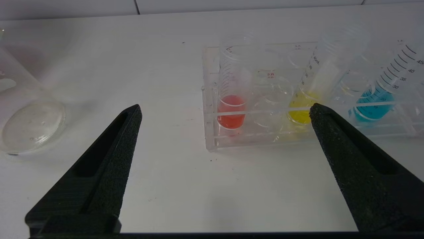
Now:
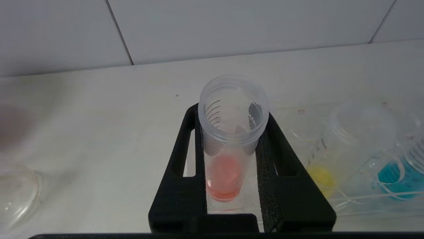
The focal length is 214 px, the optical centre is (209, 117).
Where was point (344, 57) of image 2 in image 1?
[336, 15]
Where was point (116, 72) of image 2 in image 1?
[122, 20]
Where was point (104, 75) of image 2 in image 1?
[111, 22]
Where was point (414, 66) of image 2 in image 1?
[396, 25]
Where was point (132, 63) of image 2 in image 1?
[138, 13]
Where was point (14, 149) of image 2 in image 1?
[33, 83]
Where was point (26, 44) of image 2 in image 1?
out of view
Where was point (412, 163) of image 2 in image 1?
[382, 84]
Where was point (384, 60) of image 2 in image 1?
[371, 19]
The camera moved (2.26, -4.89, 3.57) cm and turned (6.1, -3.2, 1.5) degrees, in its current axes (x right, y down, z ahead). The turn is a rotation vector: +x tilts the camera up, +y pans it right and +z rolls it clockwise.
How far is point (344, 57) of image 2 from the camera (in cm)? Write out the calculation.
In image 1: (336, 15)
Lens distortion: small
Without the rotation = (336, 15) rotated by (-6.1, 3.2, -1.5) degrees = (344, 35)
Shift in y = 35 - 57 = -22 px
Pixels from centre = 35 - 117 = -82 px
Depth = (focal length * move down - pixels from centre * move ahead) / shift = (214 * (-4.89) - (-82) * 3.57) / (-22) = (-1046.46 - (-292.74)) / (-22) = -753.72 / (-22) = 34.3 cm
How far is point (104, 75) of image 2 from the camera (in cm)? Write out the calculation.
In image 1: (111, 22)
Lens distortion: small
Without the rotation = (111, 22) rotated by (-6.1, 3.2, -1.5) degrees = (127, 52)
Shift in x = 127 - 104 = 23 px
Pixels from centre = 127 - 209 = -82 px
Depth = (focal length * move right - pixels from centre * move ahead) / shift = (214 * 2.26 - (-82) * 3.57) / 23 = (483.64 - (-292.74)) / 23 = 776.38 / 23 = 33.8 cm
